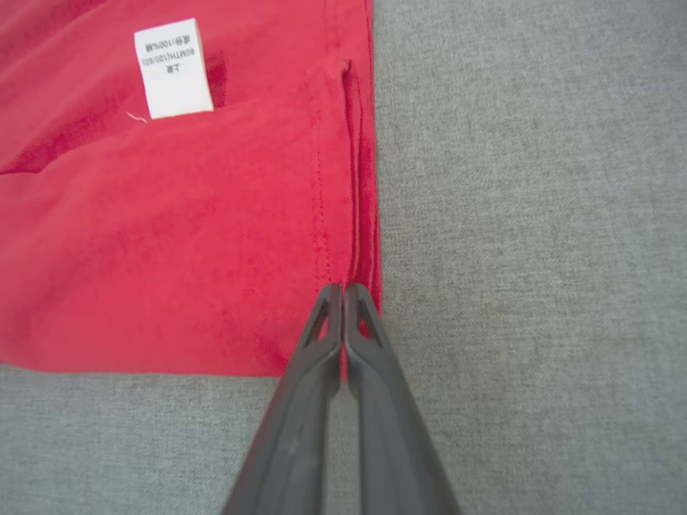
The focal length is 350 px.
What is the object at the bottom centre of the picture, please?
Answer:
A grey two-fingered gripper
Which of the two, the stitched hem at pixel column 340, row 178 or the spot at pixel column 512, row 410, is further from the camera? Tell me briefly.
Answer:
The stitched hem at pixel column 340, row 178.
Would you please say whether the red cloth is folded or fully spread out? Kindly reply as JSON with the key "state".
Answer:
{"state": "folded"}
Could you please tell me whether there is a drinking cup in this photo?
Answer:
No, there isn't.
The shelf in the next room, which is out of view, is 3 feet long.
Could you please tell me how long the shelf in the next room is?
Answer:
The shelf in the next room is 3 feet long.
